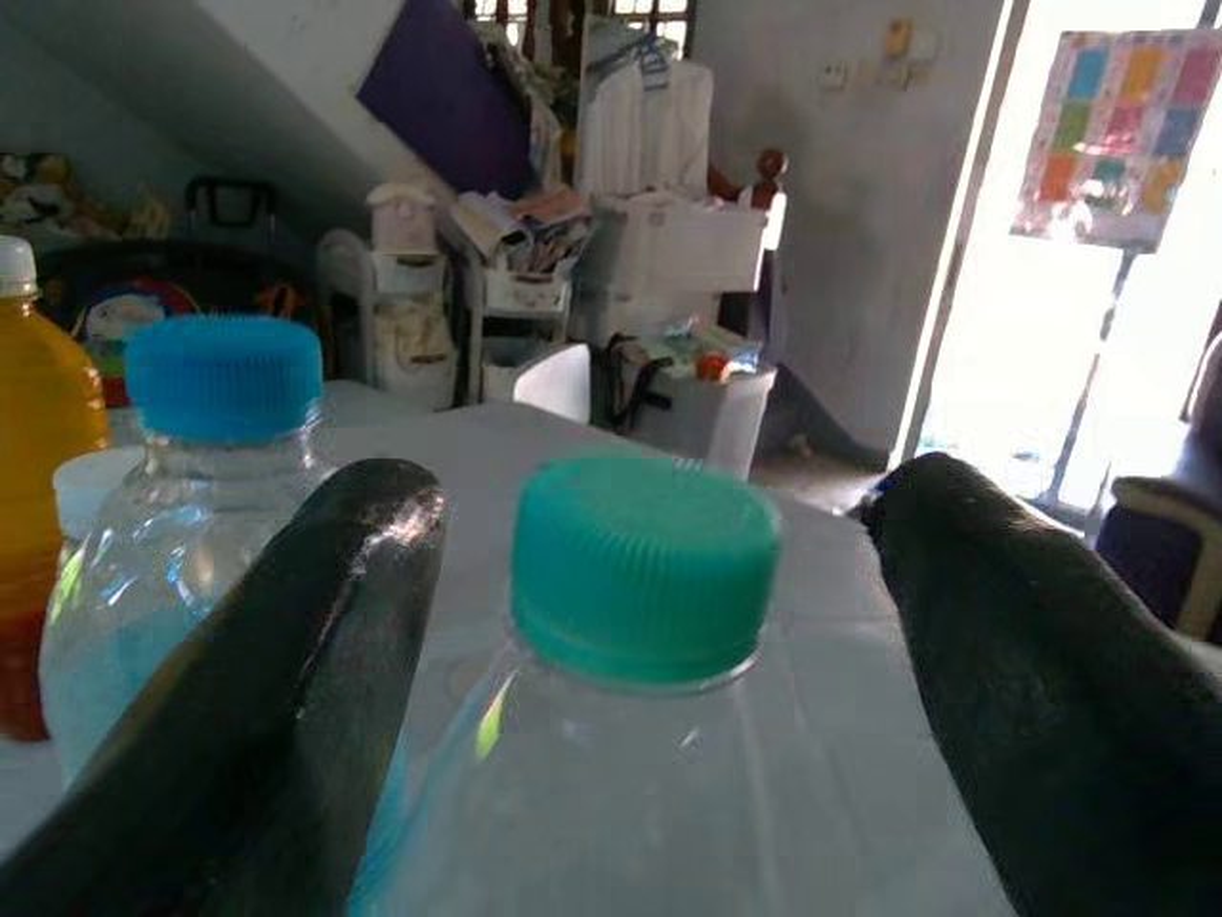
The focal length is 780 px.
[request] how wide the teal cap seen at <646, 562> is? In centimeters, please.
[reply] 3.0
